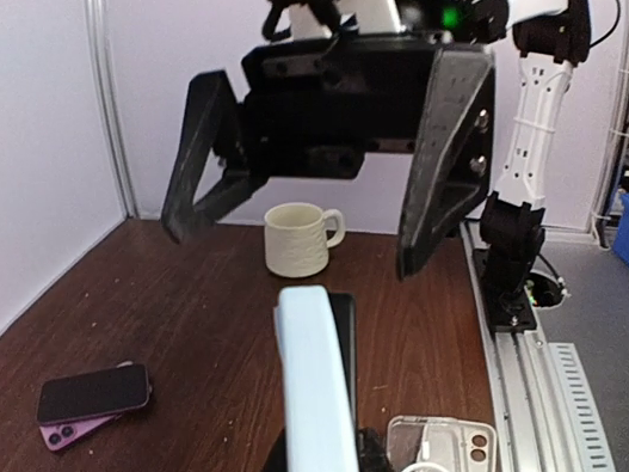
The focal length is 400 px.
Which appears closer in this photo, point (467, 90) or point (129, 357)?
point (467, 90)

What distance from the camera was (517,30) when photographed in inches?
16.11

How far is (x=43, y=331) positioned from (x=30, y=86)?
0.422m

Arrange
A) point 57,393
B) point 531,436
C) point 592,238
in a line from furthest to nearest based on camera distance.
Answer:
point 592,238, point 57,393, point 531,436

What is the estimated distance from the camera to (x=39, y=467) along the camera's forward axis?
31.4cm

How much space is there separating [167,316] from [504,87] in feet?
2.137

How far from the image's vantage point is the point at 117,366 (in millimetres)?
455

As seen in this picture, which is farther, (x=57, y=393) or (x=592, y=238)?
(x=592, y=238)

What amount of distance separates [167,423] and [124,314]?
219 mm

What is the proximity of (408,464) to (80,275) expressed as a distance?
615mm

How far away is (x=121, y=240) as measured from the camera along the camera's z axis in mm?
746

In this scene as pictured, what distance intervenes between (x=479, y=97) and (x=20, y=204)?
72.0cm

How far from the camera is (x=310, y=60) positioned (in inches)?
6.60

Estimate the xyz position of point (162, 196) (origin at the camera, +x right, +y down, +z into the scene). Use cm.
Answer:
(-34.5, -9.0, 87.0)

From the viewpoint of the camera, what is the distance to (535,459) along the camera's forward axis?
0.315m

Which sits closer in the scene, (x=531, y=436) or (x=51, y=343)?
(x=531, y=436)

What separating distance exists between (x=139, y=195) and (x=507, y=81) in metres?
0.808

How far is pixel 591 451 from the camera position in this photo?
0.305 meters

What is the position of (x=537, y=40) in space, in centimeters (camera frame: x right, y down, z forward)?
(26.4, -23.4, 38.9)

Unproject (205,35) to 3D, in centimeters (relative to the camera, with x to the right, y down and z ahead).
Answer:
(-20.5, -37.6, 67.4)

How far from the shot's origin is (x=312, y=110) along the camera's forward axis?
18.6 centimetres

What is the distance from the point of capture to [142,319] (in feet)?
1.760

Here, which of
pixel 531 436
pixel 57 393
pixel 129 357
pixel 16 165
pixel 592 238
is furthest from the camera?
pixel 592 238
